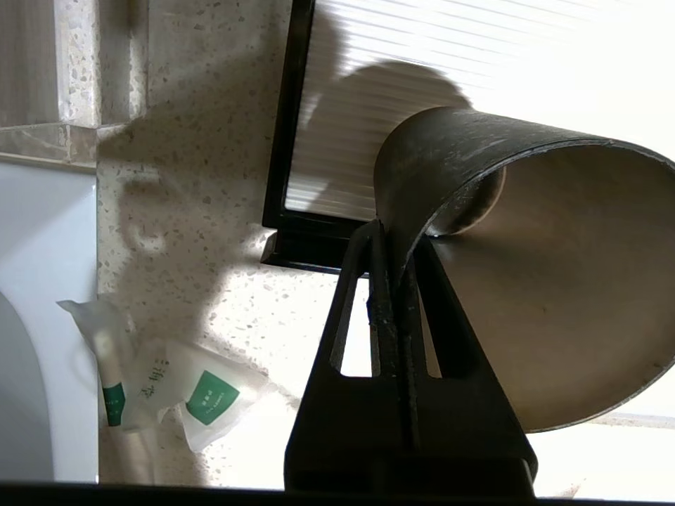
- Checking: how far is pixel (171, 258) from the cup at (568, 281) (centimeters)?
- 22.4 centimeters
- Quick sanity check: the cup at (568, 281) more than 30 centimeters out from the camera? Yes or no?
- no
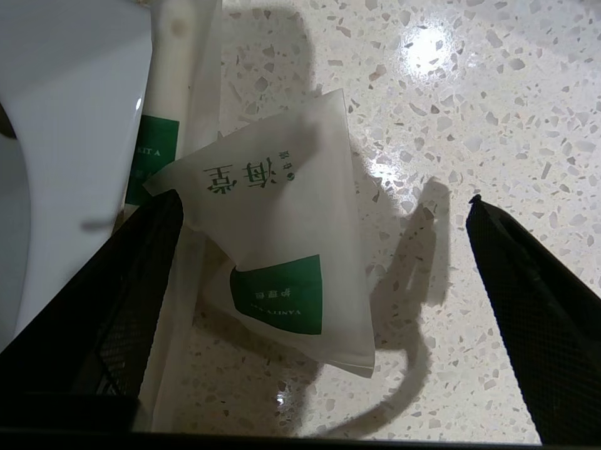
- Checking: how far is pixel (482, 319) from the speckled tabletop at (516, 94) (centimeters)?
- 8.5 centimeters
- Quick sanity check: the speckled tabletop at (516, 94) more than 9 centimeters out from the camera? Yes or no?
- yes
